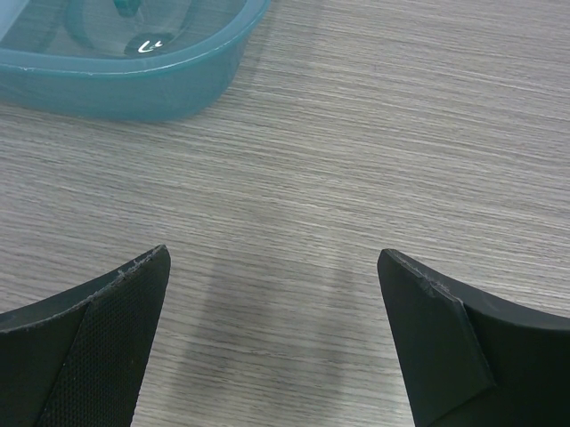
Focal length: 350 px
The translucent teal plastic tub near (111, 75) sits 15.3 centimeters from the camera.
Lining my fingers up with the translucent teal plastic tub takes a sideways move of 7.3 centimeters left.
